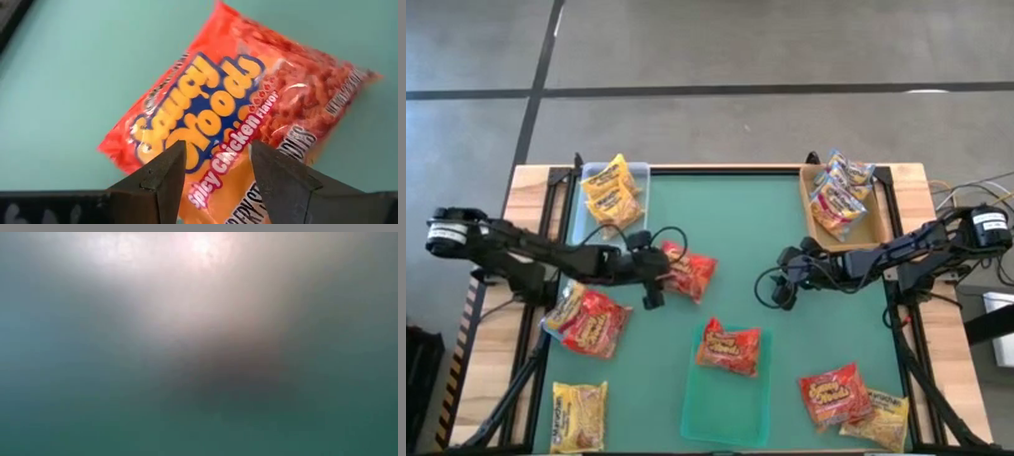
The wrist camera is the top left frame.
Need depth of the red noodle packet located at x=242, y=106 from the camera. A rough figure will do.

12 cm

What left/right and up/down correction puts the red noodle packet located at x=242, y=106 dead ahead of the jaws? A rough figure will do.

right 1 cm, up 2 cm

